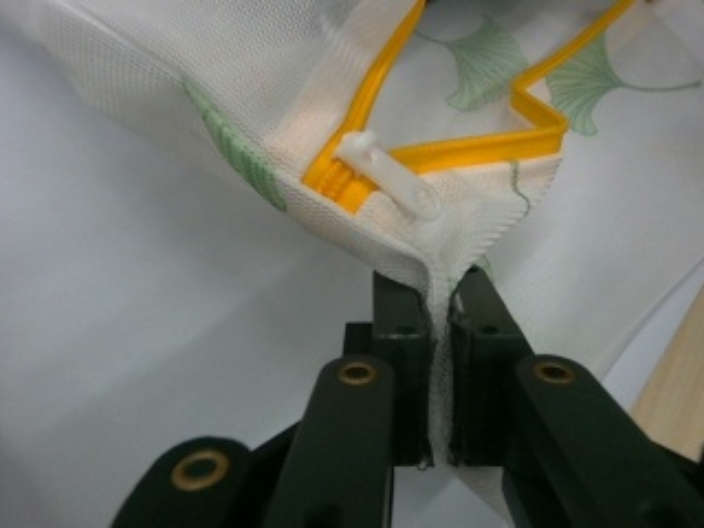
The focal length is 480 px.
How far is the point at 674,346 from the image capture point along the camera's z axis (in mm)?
159

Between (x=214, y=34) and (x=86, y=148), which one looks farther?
(x=86, y=148)

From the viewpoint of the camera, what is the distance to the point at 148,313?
0.407 feet

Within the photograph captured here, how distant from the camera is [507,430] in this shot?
0.07 meters

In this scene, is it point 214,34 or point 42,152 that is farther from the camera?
point 42,152

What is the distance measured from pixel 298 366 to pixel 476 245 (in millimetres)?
57

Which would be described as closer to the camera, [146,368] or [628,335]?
[146,368]

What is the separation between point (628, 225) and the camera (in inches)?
6.42

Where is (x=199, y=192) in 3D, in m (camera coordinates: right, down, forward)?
(-0.044, -0.021, 0.142)

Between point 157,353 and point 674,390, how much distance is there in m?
0.16

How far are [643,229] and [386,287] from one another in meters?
0.12

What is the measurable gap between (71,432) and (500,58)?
0.610 feet

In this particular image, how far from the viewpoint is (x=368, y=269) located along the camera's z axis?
0.437 feet

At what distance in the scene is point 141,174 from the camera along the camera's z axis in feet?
0.46

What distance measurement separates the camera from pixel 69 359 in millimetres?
117

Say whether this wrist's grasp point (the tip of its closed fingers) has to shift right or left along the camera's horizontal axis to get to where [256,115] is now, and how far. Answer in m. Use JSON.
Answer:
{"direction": "left", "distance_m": 0.037}

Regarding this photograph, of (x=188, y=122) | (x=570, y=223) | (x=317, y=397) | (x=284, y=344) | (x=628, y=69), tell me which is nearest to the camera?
(x=317, y=397)

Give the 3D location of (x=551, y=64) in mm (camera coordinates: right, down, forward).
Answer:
(81, -81, 189)

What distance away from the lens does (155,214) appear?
0.14m

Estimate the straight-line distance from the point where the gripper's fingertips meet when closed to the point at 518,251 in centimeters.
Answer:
5.4

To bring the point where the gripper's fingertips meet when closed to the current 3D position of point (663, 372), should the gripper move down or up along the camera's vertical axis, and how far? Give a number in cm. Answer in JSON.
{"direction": "down", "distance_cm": 3.0}

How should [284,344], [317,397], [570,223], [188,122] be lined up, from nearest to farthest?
[317,397], [188,122], [284,344], [570,223]

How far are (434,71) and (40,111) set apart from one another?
5.04 inches

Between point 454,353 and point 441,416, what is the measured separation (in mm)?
13

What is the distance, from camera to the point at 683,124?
192 millimetres

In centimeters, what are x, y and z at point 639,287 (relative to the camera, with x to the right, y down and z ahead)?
(9.7, 0.8, 15.4)

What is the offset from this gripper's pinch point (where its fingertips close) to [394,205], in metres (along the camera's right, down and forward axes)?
(-0.009, -0.019, -0.017)
